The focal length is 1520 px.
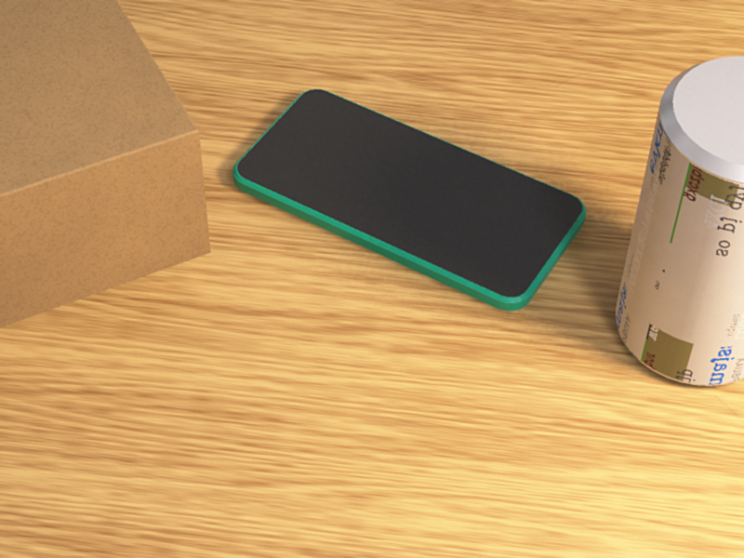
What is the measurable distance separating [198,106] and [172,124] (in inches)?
4.53

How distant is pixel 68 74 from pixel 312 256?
0.417 ft

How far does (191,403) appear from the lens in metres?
0.598

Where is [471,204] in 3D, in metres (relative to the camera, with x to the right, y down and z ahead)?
(0.044, -0.033, 0.660)

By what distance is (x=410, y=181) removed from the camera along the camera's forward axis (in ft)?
2.194

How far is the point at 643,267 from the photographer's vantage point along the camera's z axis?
1.902ft

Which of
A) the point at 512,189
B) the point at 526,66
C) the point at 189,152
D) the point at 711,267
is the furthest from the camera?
the point at 526,66

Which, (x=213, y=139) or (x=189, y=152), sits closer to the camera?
(x=189, y=152)

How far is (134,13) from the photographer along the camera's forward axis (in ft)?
2.471

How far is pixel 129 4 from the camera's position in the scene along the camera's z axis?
75.8cm

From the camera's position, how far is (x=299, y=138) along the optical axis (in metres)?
0.685

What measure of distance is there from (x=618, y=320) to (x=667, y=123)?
0.111 m

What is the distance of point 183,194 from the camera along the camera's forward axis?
0.616 m

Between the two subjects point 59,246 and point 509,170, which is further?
point 509,170

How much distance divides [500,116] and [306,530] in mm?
240

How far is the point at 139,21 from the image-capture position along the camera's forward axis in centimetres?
74.9

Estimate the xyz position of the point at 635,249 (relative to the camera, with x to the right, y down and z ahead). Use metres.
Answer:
(0.102, -0.011, 0.584)
